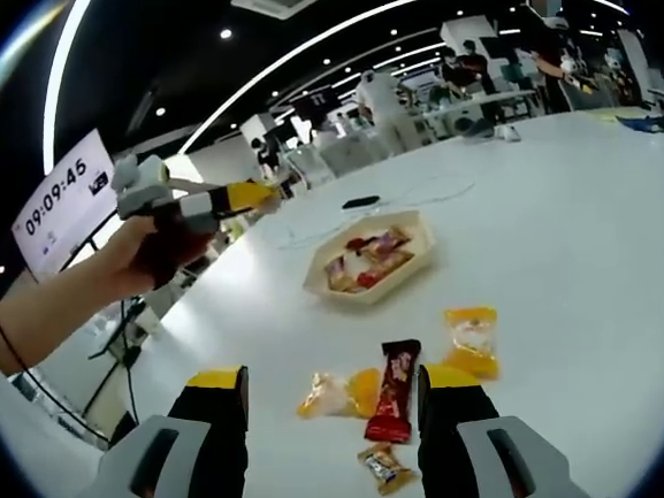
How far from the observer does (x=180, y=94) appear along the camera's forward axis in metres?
2.809

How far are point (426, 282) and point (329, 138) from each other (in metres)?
2.235

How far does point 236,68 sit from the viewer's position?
3.047 meters

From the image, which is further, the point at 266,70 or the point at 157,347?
the point at 266,70

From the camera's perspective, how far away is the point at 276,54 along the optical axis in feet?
10.382

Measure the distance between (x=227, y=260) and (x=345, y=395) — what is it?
771 millimetres

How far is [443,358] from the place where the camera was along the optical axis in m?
0.181

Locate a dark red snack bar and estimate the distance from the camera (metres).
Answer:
(395, 390), 0.167 metres

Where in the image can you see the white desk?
(605, 199)

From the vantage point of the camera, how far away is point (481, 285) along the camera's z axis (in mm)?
225

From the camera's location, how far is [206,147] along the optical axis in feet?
15.748

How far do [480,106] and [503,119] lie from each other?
4.543 ft

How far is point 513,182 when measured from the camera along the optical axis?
1.159ft

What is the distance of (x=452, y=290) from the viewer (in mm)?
243

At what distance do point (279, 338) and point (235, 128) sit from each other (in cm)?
618.5

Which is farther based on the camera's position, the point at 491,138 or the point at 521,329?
the point at 491,138

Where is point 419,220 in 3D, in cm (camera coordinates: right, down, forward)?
(13.8, -4.6, 36.5)

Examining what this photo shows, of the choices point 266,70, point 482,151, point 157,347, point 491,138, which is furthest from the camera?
point 266,70

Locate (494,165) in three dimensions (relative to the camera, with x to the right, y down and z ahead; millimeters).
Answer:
(379, -199, 454)
